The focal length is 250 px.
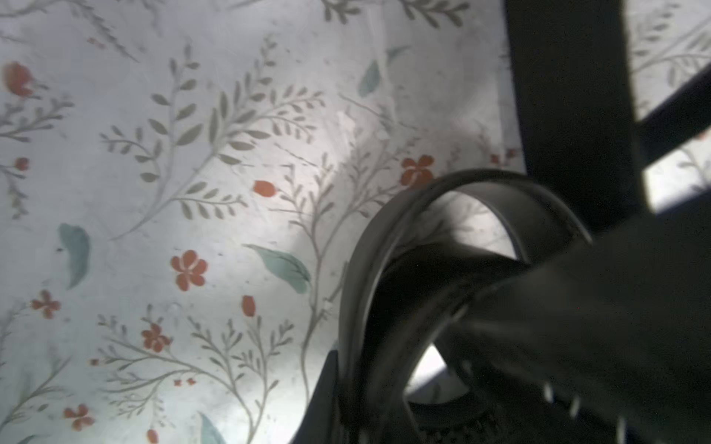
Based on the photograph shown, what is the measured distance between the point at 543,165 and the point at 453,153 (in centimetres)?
3.5

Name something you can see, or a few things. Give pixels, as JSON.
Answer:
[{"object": "belt", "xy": [387, 237]}]

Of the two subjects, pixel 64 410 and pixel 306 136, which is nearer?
pixel 306 136

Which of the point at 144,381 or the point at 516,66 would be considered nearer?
the point at 516,66

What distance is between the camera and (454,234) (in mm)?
105

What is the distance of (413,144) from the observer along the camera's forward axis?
0.099 meters

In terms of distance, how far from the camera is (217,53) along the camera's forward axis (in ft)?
0.310

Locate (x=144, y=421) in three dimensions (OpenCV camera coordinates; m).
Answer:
(-0.102, 0.091, 0.121)

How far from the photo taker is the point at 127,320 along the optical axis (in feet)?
0.368

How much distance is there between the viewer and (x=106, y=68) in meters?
0.096

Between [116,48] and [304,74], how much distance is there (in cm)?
7.2

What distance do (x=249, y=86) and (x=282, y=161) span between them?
0.029m

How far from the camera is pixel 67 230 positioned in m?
0.106

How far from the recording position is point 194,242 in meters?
0.106

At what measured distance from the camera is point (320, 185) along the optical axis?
4.02 inches

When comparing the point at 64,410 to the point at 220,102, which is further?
the point at 64,410

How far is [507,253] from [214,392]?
0.146 m

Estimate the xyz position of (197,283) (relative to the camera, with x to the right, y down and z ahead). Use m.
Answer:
(-0.069, 0.025, 0.109)
